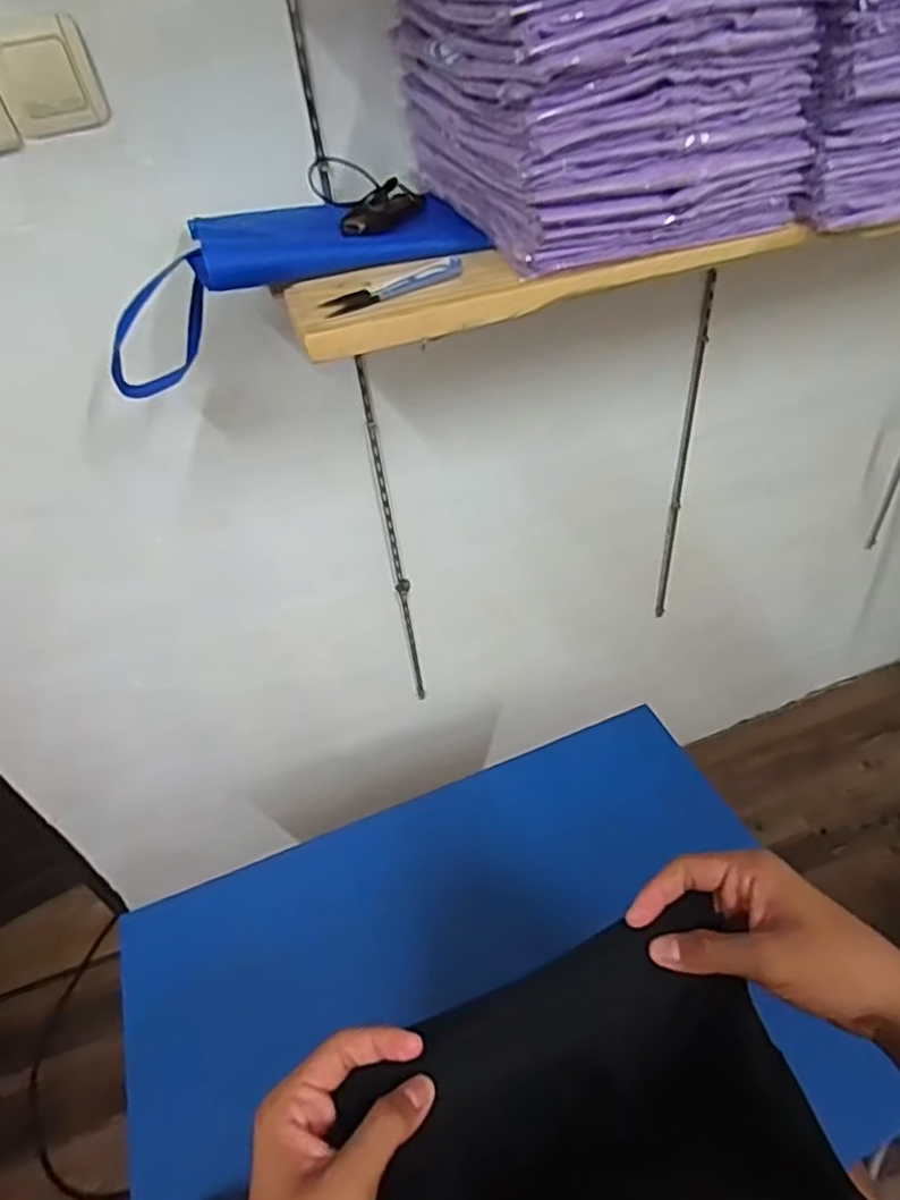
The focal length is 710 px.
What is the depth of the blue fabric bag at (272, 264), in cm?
65.6
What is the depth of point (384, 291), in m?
0.55
